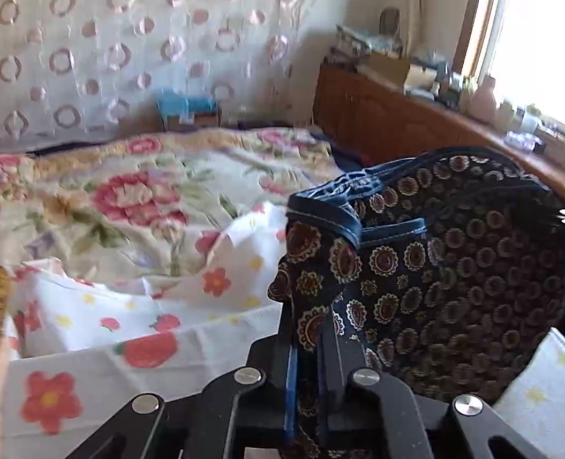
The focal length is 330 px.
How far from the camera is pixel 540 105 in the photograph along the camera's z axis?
1167mm

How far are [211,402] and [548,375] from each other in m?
0.34

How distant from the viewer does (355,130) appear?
1795 mm

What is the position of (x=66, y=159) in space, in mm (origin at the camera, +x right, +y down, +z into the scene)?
(-745, -236, 936)

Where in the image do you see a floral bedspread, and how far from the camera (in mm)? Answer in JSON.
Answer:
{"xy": [128, 193], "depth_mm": 859}

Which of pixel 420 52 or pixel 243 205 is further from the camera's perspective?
pixel 420 52

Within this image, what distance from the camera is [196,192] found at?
0.92 meters

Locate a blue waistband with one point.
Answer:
[393,232]

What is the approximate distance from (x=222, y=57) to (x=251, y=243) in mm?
1478

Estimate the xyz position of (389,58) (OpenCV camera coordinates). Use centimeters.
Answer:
(54.6, -89.9, 149.3)

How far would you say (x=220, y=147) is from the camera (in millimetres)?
1162

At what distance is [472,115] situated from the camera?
1359 mm

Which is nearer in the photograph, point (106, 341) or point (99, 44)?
point (106, 341)

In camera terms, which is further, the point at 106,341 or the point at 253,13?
the point at 253,13

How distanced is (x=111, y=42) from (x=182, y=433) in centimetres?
184.1

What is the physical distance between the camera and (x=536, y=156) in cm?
107.0

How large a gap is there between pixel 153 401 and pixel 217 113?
1758 millimetres

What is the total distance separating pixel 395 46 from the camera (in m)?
1.67

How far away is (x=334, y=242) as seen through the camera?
0.365 feet
